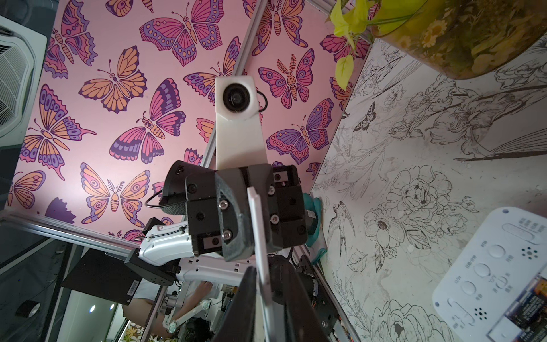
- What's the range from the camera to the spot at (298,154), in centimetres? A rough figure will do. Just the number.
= 76
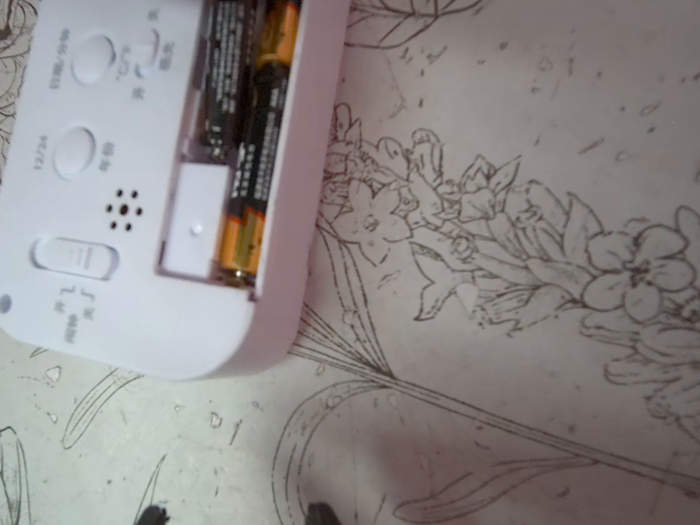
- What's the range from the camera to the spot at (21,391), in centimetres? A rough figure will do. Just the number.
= 14
